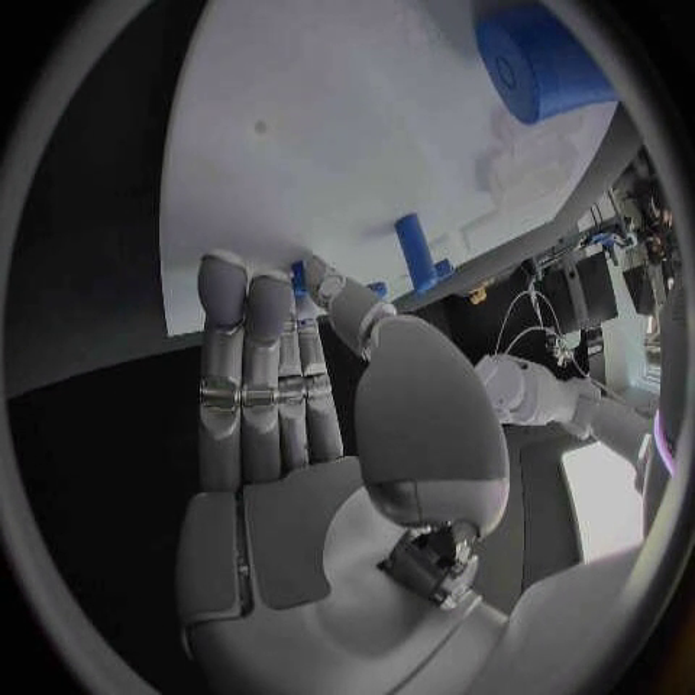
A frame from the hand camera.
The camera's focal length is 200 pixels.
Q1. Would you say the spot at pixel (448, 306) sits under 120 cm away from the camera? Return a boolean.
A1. False

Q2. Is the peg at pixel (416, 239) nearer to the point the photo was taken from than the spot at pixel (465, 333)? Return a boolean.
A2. True

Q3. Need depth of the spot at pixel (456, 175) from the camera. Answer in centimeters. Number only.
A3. 9.1

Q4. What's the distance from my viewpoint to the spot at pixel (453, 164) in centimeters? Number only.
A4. 8.2

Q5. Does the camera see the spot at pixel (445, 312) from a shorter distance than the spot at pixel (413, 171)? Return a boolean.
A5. False

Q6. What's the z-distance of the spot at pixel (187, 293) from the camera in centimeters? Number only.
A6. 10.9

